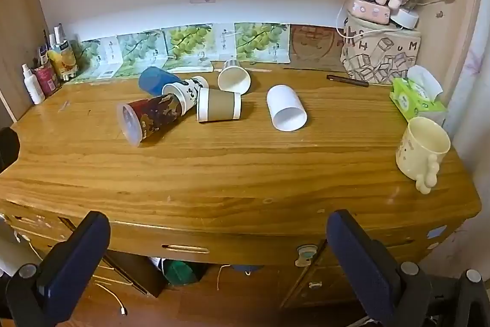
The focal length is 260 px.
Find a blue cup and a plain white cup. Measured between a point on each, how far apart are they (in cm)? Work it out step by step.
Blue cup: pixel (155, 81), depth ≈ 58.6 cm
Plain white cup: pixel (286, 109), depth ≈ 46.0 cm
Difference in the image plane ≈ 27.6 cm
Depth difference = 58.6 - 46.0 = 12.6 cm
Distance = √(difference in the image plane² + depth difference²) = √(27.6² + 12.6²) = 30.3 cm
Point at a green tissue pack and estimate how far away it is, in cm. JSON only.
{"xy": [417, 98], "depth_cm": 44.0}
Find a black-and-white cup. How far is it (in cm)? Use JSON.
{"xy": [188, 91], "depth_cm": 52.3}
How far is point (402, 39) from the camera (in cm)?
49.3
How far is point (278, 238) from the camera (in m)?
0.348
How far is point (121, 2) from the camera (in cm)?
65.6
